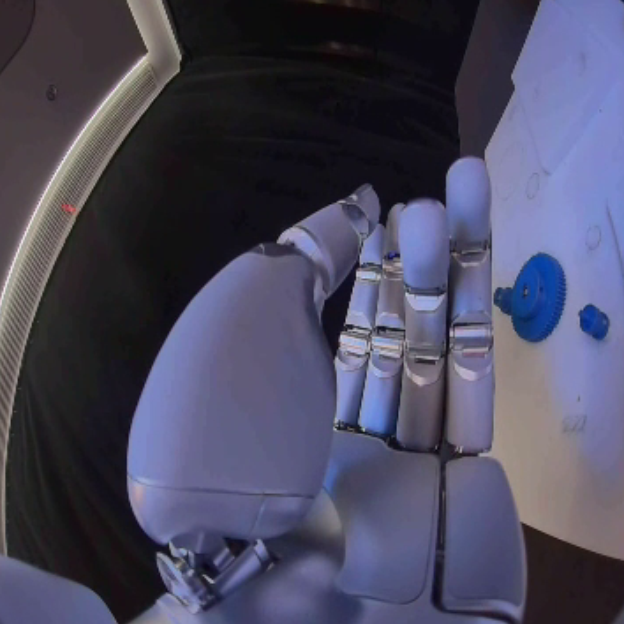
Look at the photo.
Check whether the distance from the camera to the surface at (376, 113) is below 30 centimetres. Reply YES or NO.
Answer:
NO
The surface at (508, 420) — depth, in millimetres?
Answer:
approximately 165 millimetres
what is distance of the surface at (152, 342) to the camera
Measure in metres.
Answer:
approximately 0.603 metres
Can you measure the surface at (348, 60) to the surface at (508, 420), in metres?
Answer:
approximately 1.144 metres
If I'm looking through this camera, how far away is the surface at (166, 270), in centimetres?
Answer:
approximately 65.8 centimetres
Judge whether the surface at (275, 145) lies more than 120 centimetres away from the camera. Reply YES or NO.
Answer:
NO
